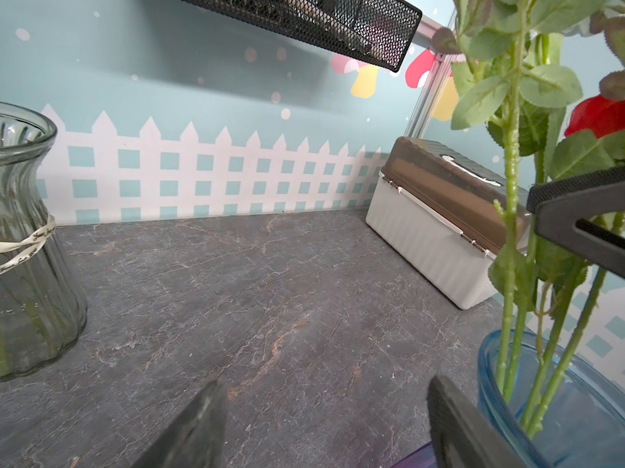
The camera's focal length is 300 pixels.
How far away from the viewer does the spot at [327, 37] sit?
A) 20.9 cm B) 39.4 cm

B) 39.4 cm

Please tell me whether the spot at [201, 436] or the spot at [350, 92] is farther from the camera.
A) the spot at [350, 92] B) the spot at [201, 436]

A) the spot at [350, 92]

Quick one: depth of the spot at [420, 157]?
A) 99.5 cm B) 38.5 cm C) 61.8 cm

C) 61.8 cm

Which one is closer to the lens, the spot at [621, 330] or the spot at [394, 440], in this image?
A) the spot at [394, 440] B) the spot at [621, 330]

A) the spot at [394, 440]

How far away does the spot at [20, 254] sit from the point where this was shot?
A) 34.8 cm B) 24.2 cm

B) 24.2 cm

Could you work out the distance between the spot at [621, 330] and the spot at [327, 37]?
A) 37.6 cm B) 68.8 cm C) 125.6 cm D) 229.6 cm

B) 68.8 cm

